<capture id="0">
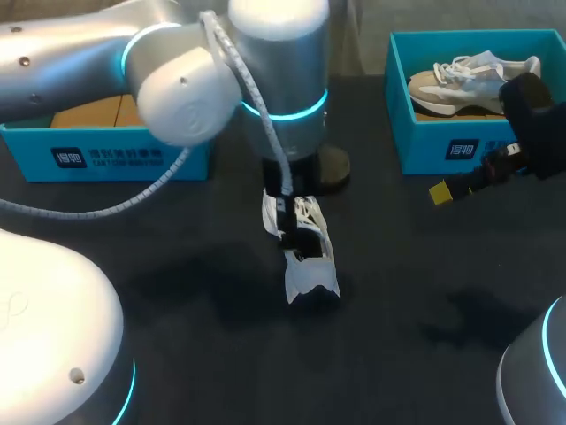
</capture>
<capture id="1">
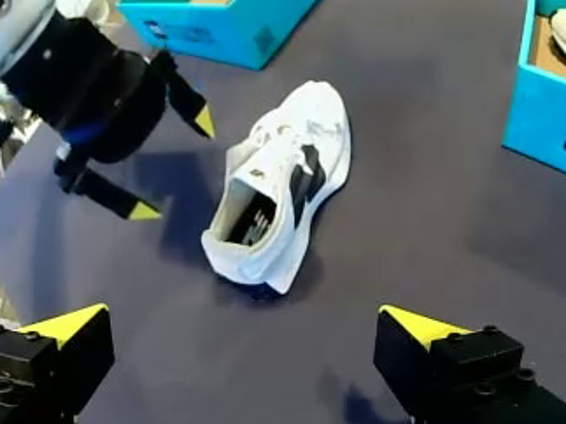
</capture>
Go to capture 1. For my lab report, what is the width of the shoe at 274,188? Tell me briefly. The width of the shoe at 274,188 is 12.9 centimeters.
